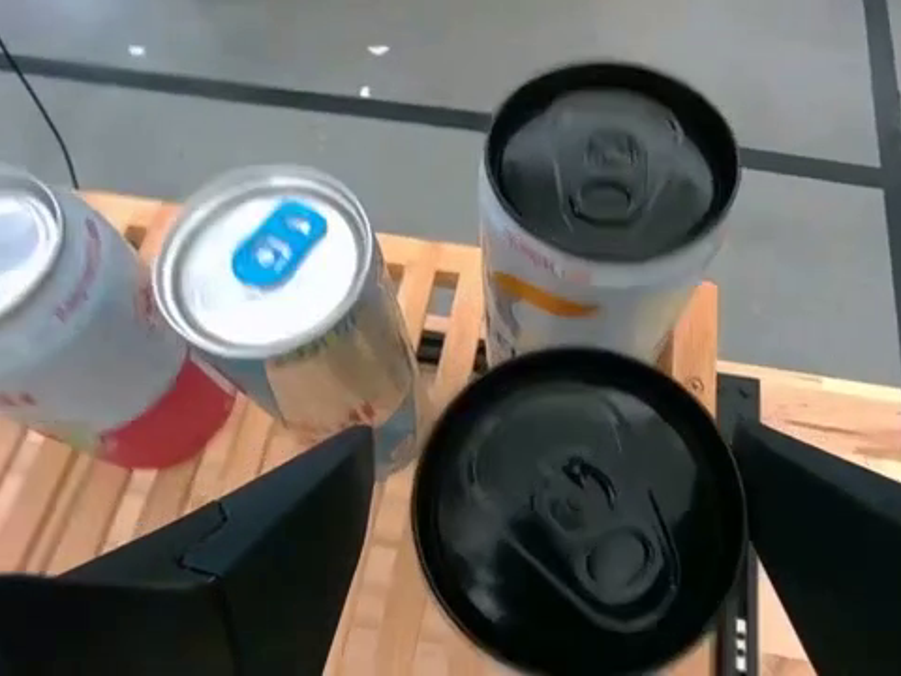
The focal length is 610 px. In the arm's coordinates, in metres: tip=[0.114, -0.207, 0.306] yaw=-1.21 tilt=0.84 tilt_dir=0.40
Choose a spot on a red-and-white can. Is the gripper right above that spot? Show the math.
Red-and-white can: at (0, 310)
Where the gripper would land: (560, 444)
Gap right in the picture: about -0.140 m
Gap up in the picture: about 0.043 m
Picture right, in the arm's axes = (cos(yaw), sin(yaw)) = (cos(-1.21), sin(-1.21)) = (0.353, -0.936)
Picture up, in the arm's axes = (-sin(yaw), cos(yaw)) = (0.936, 0.353)
Move = gap right * picture right + gap up * picture up = -0.140 * (0.353, -0.936) + 0.043 * (0.936, 0.353) = (-0.009, 0.146) m
Target = tip + move = (0.114, -0.207) + (-0.009, 0.146) = (0.105, -0.061) m
Length of the move = sqrt((-0.009)^2 + 0.146^2) = 0.146 m
Lined up (within 0.02 m)? 0.146 >= 0.02, so no
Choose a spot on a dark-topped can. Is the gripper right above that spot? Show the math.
Dark-topped can: at (577, 507)
Where the gripper would land: (560, 444)
Gap right in the picture: about 0.003 m
Gap up in the picture: about -0.012 m
Picture right, in the arm's axes = (cos(yaw), sin(yaw)) = (cos(-1.21), sin(-1.21)) = (0.353, -0.936)
Picture up, in the arm's axes = (-sin(yaw), cos(yaw)) = (0.936, 0.353)
Move = gap right * picture right + gap up * picture up = 0.003 * (0.353, -0.936) + (-0.012) * (0.936, 0.353) = (-0.010, -0.007) m
Target = tip + move = (0.114, -0.207) + (-0.010, -0.007) = (0.104, -0.214) m
Length of the move = sqrt((-0.010)^2 + (-0.007)^2) = 0.012 m
Lined up (within 0.02 m)? 0.012 < 0.02, so yes
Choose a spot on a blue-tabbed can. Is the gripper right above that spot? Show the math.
Blue-tabbed can: at (291, 290)
Where the gripper would land: (560, 444)
Gap right in the picture: about -0.059 m
Gap up in the picture: about 0.041 m
Picture right, in the arm's axes = (cos(yaw), sin(yaw)) = (cos(-1.21), sin(-1.21)) = (0.353, -0.936)
Picture up, in the arm's axes = (-sin(yaw), cos(yaw)) = (0.936, 0.353)
Move = gap right * picture right + gap up * picture up = -0.059 * (0.353, -0.936) + 0.041 * (0.936, 0.353) = (0.018, 0.070) m
Target = tip + move = (0.114, -0.207) + (0.018, 0.070) = (0.132, -0.137) m
Length of the move = sqrt(0.018^2 + 0.070^2) = 0.072 m
Lined up (within 0.02 m)? 0.072 >= 0.02, so no
